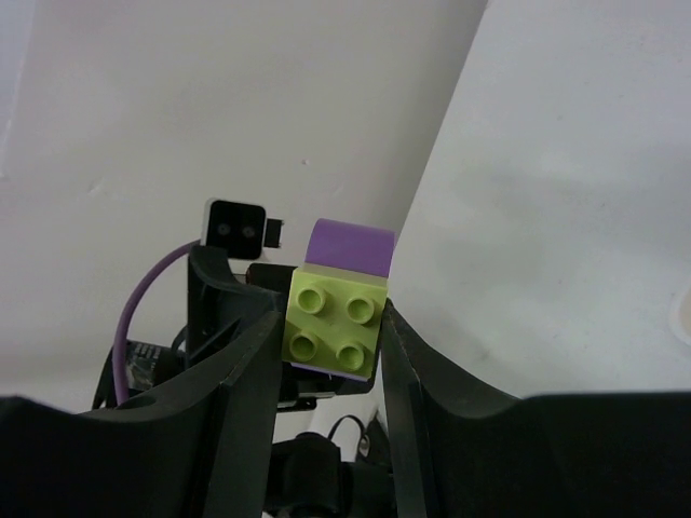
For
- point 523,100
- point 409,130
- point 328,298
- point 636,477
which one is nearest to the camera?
point 636,477

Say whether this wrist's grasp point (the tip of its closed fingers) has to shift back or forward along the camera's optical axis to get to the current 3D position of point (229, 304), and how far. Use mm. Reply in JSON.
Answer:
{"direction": "forward", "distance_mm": 68}

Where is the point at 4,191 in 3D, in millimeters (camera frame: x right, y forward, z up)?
(-454, 558, 94)

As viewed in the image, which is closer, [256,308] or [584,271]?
[256,308]

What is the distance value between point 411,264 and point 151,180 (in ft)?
1.286

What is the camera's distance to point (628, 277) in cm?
29.2

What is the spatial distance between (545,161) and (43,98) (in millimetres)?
611

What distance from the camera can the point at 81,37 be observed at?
1.775ft

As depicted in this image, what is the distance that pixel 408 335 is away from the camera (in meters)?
0.113

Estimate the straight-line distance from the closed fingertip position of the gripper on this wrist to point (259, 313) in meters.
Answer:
0.046

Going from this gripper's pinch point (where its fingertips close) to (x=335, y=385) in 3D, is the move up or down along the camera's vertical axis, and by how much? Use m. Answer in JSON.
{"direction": "down", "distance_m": 0.054}

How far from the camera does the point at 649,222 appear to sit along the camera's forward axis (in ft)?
0.946

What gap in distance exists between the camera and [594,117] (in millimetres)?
358

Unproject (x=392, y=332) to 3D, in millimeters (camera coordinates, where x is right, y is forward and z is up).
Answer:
(12, 115, -19)

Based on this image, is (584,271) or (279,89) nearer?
(584,271)

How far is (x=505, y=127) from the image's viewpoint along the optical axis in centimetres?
47.1

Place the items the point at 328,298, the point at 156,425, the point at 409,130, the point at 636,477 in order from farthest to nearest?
the point at 409,130 > the point at 328,298 > the point at 156,425 > the point at 636,477

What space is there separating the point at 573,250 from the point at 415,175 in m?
0.402

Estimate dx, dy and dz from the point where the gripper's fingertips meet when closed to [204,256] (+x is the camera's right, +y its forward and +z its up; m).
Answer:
(-0.082, 0.111, 0.023)

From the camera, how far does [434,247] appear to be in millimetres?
545

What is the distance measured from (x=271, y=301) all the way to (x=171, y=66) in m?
0.540

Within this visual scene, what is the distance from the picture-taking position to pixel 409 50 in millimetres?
654

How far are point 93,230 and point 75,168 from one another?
8.6 cm

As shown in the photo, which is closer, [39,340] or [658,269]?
[658,269]

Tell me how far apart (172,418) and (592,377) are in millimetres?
317

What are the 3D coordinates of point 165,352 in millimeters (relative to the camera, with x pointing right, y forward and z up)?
(-131, 305, -65)

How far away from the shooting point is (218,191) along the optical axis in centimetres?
63.9
